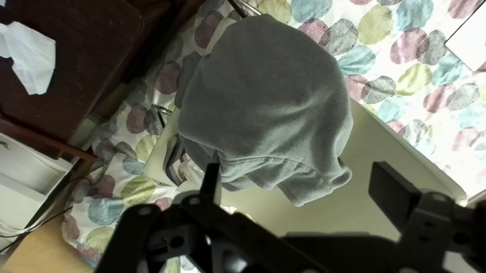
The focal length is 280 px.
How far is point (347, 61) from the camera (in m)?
1.057
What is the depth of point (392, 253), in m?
0.078
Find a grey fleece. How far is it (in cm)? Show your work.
Pixel: (265, 114)
Opposite edges: (181, 108), (350, 112)
Size in pixels = sqrt((350 - 181)**2 + (112 - 108)**2) = 169 px
True size ~ 21.0 cm
Distance = focal length * true size / size in pixels = 280 * 21.0 / 169 = 34.8 cm
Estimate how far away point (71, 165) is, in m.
1.023
